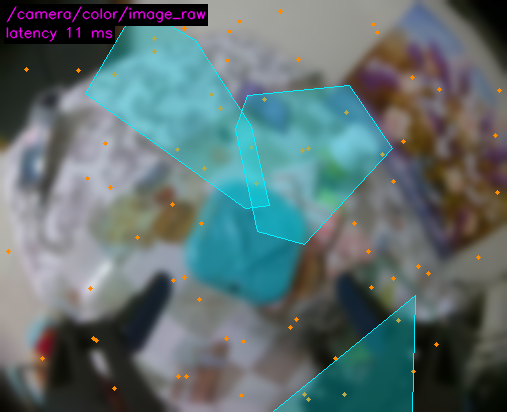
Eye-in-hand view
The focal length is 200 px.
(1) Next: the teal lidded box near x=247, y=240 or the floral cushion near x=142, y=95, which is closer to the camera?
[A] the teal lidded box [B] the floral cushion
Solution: [A] the teal lidded box
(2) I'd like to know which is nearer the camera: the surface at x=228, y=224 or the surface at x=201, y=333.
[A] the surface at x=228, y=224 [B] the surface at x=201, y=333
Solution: [A] the surface at x=228, y=224
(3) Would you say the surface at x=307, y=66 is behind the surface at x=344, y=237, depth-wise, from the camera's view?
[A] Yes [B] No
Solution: [A] Yes
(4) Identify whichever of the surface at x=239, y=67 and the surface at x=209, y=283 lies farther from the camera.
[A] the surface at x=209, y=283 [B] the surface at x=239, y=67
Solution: [B] the surface at x=239, y=67
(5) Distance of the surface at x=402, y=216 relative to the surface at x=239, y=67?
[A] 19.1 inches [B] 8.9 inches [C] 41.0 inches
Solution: [A] 19.1 inches
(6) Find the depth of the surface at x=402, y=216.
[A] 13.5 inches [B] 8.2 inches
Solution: [A] 13.5 inches
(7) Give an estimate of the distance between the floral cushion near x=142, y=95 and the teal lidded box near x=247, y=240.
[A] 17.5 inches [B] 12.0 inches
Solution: [B] 12.0 inches
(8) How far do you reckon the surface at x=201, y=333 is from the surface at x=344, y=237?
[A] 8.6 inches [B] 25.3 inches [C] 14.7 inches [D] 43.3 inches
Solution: [A] 8.6 inches
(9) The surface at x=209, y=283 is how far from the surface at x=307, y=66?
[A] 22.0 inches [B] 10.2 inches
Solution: [A] 22.0 inches
